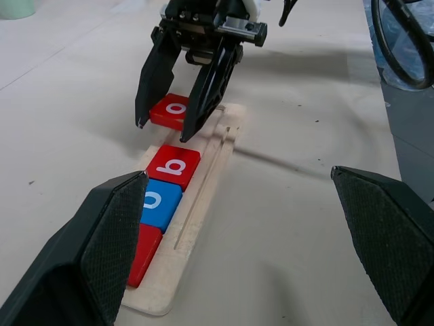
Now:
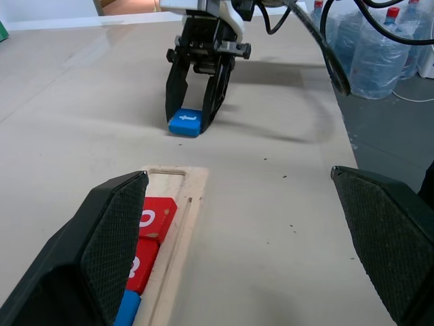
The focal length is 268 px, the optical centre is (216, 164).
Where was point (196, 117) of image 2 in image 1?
moved
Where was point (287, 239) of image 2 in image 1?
[325, 190]
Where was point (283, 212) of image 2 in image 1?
[323, 166]
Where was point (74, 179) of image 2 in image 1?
[122, 114]
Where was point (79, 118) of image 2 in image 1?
[127, 60]
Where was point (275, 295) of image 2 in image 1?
[310, 235]
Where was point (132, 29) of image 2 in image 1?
out of view
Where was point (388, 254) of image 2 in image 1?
on the gripper
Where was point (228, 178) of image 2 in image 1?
[271, 129]
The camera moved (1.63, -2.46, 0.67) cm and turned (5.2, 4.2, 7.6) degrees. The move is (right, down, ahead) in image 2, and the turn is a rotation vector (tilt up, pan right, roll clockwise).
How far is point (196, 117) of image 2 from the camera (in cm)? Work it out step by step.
Match in image 1: it moved, so can't triangulate
Depth ≈ 26.7 cm
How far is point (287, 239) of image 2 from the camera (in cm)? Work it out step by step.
Match in image 1: (325, 190)
Lens distortion: small
Without the rotation = (325, 190) rotated by (-5.2, -4.2, -7.6) degrees = (308, 201)
Disparity in y = 201 - 239 = -38 px
Pixels from centre = 201 - 164 = 37 px
Depth = (focal length · move down - pixels from centre · move ahead) / disparity = (268 · (-2.46) - 37 · 0.67) / (-38) = (-659.28 - 24.79) / (-38) = -684.07 / (-38) = 18.0 cm
